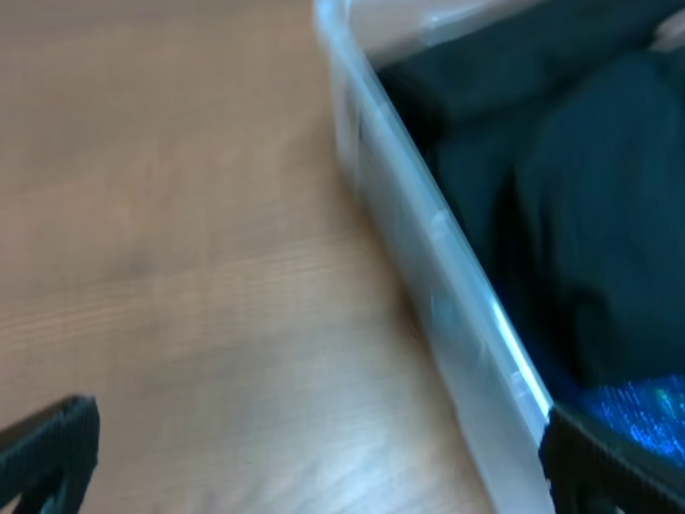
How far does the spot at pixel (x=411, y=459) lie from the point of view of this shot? 11.3 inches
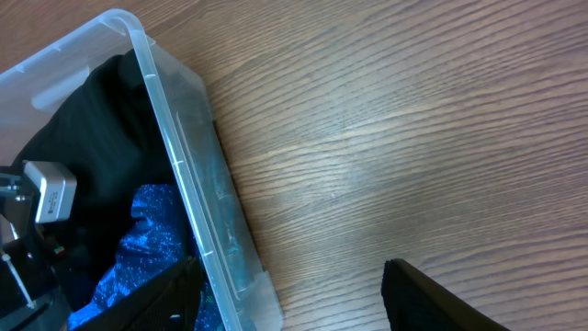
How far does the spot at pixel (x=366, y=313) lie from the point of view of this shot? 13.7 inches
